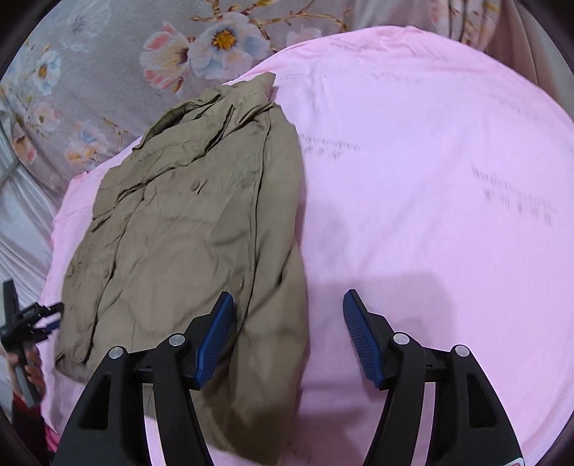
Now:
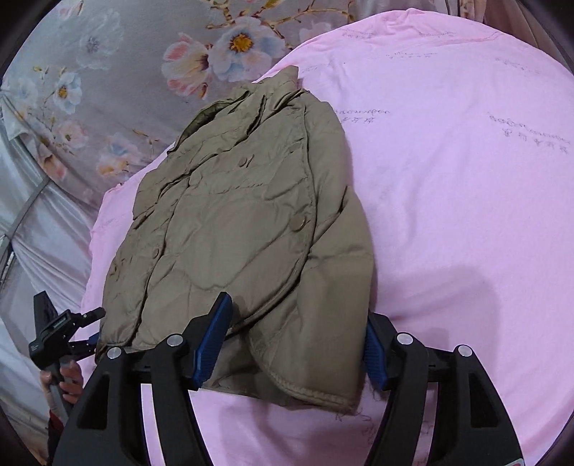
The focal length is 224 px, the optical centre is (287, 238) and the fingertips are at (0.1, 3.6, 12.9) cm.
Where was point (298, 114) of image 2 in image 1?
[260, 137]
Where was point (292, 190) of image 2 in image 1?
[234, 242]
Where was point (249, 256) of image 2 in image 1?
[187, 311]
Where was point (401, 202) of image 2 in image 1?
[348, 274]
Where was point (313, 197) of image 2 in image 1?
[252, 259]
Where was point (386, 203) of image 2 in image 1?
[332, 274]
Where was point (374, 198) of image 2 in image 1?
[320, 263]
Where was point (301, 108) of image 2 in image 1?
[265, 129]
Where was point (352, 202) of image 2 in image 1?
[292, 274]
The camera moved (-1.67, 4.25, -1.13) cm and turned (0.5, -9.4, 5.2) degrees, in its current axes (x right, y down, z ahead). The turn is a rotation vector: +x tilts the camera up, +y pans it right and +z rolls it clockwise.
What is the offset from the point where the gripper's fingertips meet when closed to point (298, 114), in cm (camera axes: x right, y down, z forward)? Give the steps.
Match in image 1: (260, 137)
Lens distortion: too large to triangulate
Depth by eye ≈ 25.0 cm
Right of the camera ≈ 1.3 cm
Down from the camera ≈ -15.6 cm
From the fingertips = (right, down, depth) - fingertips = (1.3, -15.6, 25.0) - (0.1, 3.6, 12.9) = (1.2, -19.2, 12.1) cm
Between the fingers? no
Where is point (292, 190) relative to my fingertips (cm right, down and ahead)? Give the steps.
Match in image 1: (234, 242)
Lens distortion: small
Corrected for the turn = (234, 242) rotated by (-0.5, 9.4, -5.2) degrees = (272, 247)
Disparity in y = 247 - 190 = 57 px
Pixels from centre = 247 - 238 = 9 px
Depth = (focal length × move down - pixels from centre × move ahead) / disparity = (224 × 4.25 - 9 × (-1.13)) / 57 = (952 - (-10.17)) / 57 = 962.17 / 57 = 16.9 cm
Right of the camera = (x - centre x) × depth / focal length = (292 - 287) × 16.9 / 224 = 0.4 cm
Down from the camera = (y - centre y) × depth / focal length = (190 - 238) × 16.9 / 224 = -3.6 cm
From the fingertips = (right, down, depth) - fingertips = (0.4, -3.6, 16.9) - (0.1, 3.6, 12.9) = (0.3, -7.2, 4.0) cm
Between the fingers? no
